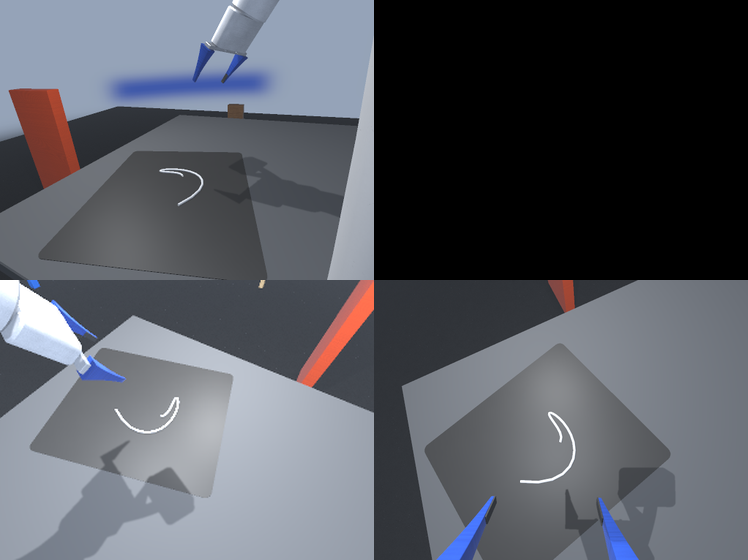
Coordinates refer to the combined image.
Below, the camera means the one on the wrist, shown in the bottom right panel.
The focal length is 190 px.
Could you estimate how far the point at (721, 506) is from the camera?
Close to 34.0 centimetres.
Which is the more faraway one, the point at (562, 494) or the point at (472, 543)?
I'd go with the point at (562, 494).
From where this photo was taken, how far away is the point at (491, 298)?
The camera is 178.4 centimetres from the point at (491, 298).
